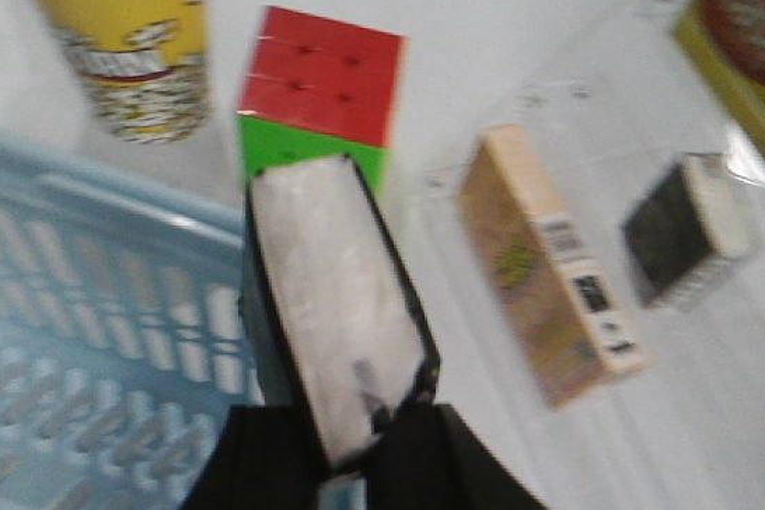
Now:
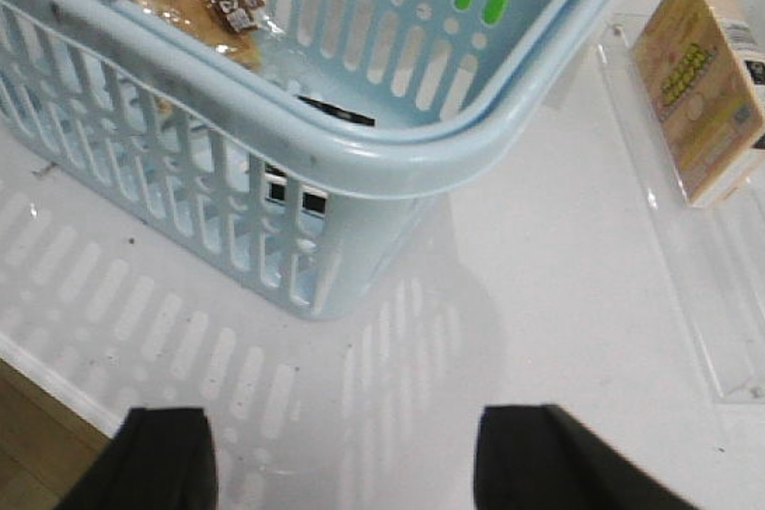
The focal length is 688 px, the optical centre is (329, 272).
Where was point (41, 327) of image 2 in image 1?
out of view
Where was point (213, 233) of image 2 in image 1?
out of view
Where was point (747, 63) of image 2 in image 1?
[577, 282]
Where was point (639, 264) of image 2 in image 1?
hidden
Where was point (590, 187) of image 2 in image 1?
hidden
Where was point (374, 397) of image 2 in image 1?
out of view
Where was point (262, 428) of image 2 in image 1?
out of view
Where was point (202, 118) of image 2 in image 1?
out of view
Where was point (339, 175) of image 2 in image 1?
out of view
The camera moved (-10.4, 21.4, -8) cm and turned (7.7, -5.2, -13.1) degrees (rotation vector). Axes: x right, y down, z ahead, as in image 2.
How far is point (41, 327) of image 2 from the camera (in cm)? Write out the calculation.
In image 1: out of view, so can't triangulate
Depth ~ 37.4 cm
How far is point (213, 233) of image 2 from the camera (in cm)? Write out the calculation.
In image 1: out of view, so can't triangulate
Depth ~ 37.5 cm
